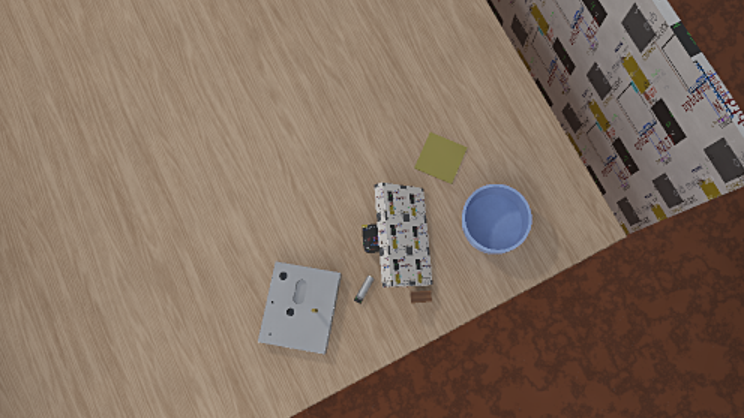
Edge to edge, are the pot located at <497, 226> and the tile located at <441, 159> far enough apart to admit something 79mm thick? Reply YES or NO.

NO

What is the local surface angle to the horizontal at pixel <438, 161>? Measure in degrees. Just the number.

0

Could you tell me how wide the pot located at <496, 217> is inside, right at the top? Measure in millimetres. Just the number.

109

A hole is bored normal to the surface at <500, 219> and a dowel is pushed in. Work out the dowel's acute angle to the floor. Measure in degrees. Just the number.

90

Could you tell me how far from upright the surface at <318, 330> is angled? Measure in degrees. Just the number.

89

